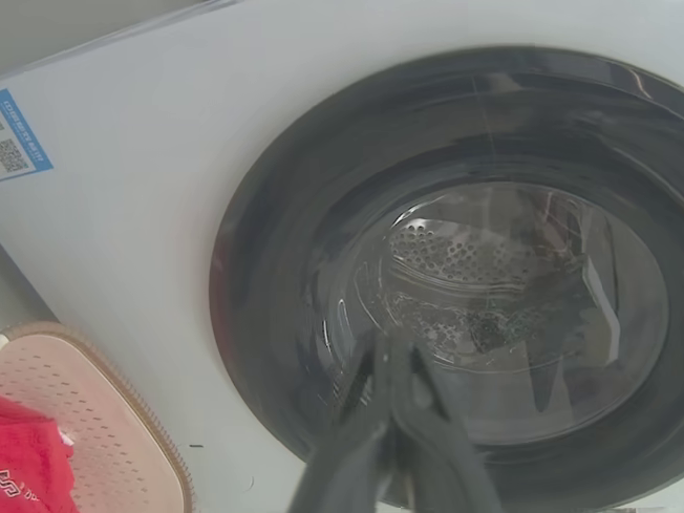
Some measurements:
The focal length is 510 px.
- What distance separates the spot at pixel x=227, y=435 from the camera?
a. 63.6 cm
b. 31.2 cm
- a
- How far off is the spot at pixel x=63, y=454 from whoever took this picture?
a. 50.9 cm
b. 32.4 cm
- a
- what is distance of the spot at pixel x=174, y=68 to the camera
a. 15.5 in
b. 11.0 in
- a
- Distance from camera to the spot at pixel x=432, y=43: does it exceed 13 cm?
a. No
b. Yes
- b
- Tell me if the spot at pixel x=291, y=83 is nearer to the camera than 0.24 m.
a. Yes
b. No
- b
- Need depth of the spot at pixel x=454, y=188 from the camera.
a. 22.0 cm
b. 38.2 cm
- b
